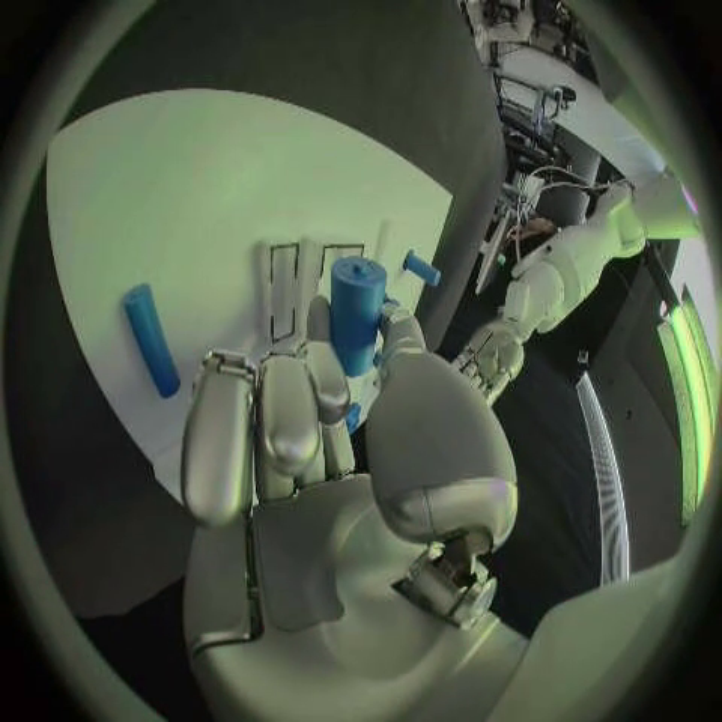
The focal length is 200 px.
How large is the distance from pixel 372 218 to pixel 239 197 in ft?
0.374

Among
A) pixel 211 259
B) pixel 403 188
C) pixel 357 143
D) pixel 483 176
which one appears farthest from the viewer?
pixel 483 176

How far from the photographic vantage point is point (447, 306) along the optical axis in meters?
0.525

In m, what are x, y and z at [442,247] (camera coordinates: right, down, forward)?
(0.148, -0.153, 0.308)

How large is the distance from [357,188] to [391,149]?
0.048m

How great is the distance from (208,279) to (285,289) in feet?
0.160

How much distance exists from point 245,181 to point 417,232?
7.99 inches

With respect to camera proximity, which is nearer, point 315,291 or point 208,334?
point 208,334

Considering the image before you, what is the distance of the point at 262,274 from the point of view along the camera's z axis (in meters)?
0.117

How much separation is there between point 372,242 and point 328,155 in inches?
3.16

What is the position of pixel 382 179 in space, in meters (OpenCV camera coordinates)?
(0.023, -0.124, 0.148)

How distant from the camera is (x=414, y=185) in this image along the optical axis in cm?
18.0

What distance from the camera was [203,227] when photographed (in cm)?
7.7

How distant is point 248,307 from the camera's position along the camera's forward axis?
0.393 ft

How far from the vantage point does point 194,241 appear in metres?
0.077

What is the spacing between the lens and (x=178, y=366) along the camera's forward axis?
9.6 centimetres

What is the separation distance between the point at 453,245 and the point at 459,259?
0.087 meters

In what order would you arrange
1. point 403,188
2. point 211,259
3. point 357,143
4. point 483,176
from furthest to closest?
point 483,176 > point 403,188 > point 357,143 > point 211,259

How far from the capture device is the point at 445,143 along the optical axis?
180 mm

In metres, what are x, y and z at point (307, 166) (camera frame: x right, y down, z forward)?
(-0.030, -0.095, 0.101)

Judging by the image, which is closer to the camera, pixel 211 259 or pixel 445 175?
pixel 211 259

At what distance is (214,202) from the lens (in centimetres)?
7.5

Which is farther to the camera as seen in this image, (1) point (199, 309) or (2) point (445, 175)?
(2) point (445, 175)
